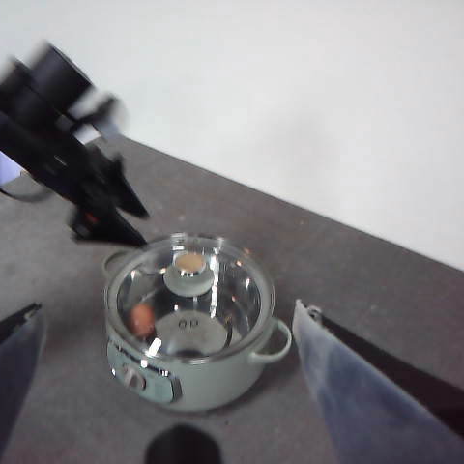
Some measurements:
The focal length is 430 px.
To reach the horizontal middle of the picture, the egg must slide right.
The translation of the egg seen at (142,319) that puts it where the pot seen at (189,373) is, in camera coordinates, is 6.8 centimeters to the right, 4.3 centimeters down and 11.6 centimeters back.
